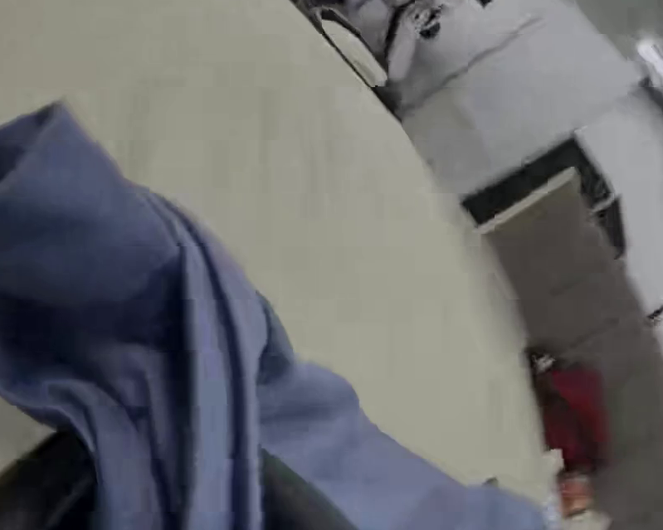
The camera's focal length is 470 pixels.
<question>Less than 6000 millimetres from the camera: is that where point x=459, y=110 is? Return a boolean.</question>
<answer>True</answer>
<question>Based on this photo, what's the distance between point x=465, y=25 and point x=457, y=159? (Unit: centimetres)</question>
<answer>129.9 centimetres.</answer>
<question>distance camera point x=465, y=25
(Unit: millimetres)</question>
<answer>3589 millimetres.</answer>
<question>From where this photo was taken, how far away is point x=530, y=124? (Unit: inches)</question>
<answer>116.0 inches.</answer>
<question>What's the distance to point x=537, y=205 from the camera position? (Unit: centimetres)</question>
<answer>148.1 centimetres.</answer>
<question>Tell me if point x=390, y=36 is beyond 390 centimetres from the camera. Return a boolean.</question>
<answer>False</answer>
